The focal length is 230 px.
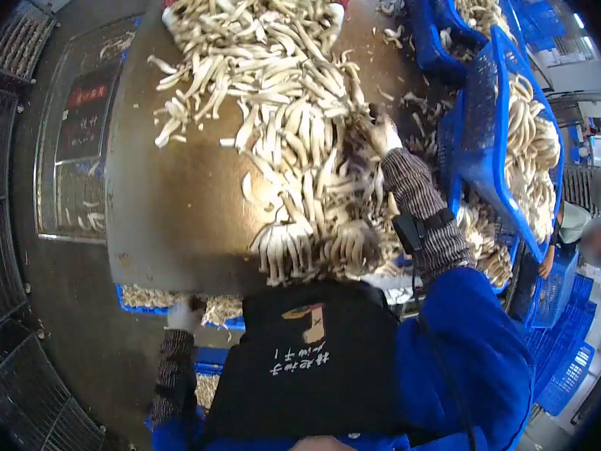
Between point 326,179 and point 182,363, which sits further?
point 326,179

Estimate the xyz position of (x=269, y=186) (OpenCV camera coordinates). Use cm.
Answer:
(-7.2, -9.1, 52.9)

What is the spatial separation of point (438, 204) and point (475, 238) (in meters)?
0.34

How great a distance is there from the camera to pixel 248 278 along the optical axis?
0.55 metres

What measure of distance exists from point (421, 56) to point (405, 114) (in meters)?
0.27

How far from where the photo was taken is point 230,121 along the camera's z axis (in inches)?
19.17

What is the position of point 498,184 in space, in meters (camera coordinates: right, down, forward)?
(0.336, -0.069, 0.276)

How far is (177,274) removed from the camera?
524 millimetres

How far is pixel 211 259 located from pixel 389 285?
81.2cm

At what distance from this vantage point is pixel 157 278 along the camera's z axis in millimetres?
510

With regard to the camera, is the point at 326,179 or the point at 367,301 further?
the point at 326,179

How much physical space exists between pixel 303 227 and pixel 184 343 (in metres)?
0.38

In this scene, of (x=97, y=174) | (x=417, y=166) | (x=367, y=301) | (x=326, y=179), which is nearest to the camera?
(x=417, y=166)

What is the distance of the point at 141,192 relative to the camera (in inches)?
18.47

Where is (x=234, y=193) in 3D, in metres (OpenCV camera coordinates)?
(-0.155, -0.075, 0.523)

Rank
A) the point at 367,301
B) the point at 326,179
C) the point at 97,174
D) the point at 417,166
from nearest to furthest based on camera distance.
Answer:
the point at 417,166 → the point at 367,301 → the point at 326,179 → the point at 97,174

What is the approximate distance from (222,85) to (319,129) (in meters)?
0.26

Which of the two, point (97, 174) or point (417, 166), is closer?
point (417, 166)

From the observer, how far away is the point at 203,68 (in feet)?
1.39

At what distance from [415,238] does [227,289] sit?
45.7 cm

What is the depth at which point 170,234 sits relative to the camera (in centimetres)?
50.3

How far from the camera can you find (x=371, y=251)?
55.7 centimetres

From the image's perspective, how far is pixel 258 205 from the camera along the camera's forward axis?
1.753 feet
